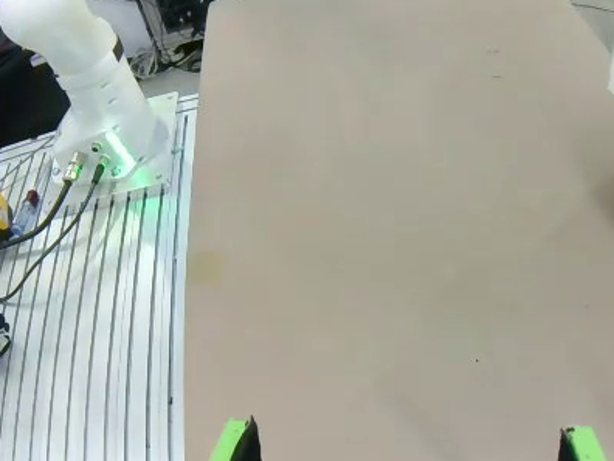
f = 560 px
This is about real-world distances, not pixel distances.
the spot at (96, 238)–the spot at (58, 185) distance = 172 millimetres
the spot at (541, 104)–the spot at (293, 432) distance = 501 millimetres
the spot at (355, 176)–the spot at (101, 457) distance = 467 millimetres
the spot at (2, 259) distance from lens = 859 millimetres
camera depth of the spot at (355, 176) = 629 millimetres
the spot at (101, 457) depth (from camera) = 621 millimetres
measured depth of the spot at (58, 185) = 931 millimetres
